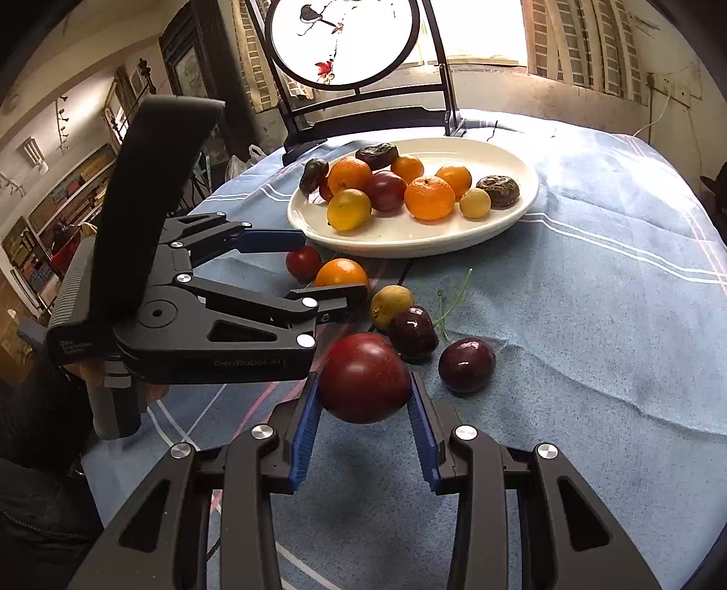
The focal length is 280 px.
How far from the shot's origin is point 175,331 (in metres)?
0.081

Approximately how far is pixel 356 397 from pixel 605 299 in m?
0.181

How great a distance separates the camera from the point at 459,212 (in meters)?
0.235

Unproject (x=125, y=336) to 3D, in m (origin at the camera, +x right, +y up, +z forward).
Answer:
(-0.082, -0.009, 0.069)

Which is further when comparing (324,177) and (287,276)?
(324,177)

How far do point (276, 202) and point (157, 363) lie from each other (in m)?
0.347

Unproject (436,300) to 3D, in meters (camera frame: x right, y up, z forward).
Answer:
(0.047, 0.006, 0.182)

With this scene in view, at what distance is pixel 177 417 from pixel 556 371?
24.8 centimetres

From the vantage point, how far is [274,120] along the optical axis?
129.7cm

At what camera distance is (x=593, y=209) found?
20.7cm

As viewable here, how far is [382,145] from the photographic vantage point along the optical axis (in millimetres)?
261

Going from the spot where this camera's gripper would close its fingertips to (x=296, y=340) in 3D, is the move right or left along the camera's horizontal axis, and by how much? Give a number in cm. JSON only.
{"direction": "left", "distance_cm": 2.7}

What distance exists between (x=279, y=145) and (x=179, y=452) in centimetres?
171.7

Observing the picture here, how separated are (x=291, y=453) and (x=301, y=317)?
0.195 ft

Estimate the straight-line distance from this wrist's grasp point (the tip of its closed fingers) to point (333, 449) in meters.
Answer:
0.040

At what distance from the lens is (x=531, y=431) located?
0.108m

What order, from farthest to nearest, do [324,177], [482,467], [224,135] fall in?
[224,135] → [324,177] → [482,467]

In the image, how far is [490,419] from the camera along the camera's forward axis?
12.2cm

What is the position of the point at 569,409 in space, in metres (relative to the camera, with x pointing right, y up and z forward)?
(0.104, -0.051, 0.108)

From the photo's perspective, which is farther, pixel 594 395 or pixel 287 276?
pixel 287 276

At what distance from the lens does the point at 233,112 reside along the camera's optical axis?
3.864ft

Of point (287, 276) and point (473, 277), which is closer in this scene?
point (473, 277)

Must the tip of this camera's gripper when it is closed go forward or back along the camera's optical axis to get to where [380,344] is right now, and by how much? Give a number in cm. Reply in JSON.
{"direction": "back", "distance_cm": 1.8}

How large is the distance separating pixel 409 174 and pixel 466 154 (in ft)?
0.320

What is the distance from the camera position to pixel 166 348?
75 mm

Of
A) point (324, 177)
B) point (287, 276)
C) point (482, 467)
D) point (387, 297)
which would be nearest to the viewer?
point (482, 467)

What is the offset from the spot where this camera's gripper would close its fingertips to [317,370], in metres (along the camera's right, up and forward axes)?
(-0.030, -0.001, 0.038)
